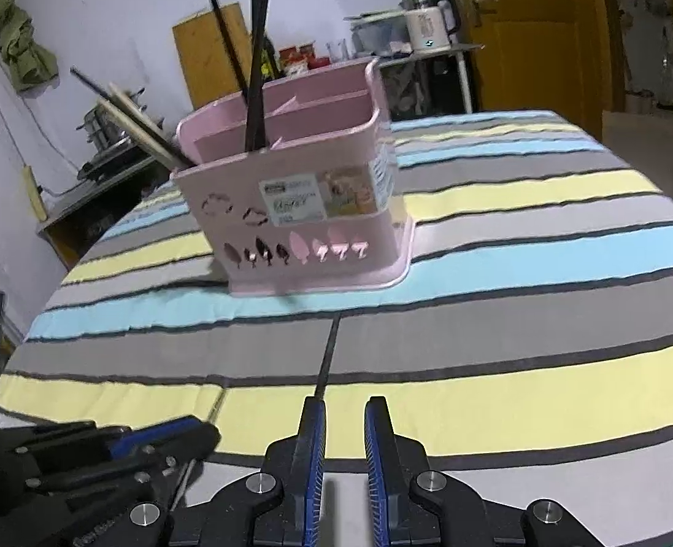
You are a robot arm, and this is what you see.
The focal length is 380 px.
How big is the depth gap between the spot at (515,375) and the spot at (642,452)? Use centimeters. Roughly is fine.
around 6 cm
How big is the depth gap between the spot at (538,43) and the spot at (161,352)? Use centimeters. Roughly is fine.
around 103 cm
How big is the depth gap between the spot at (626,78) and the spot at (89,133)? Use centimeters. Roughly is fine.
around 103 cm
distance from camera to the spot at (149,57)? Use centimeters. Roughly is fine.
around 133 cm
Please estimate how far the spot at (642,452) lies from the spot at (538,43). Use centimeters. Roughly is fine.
around 181 cm
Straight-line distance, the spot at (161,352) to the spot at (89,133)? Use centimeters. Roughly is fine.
around 137 cm
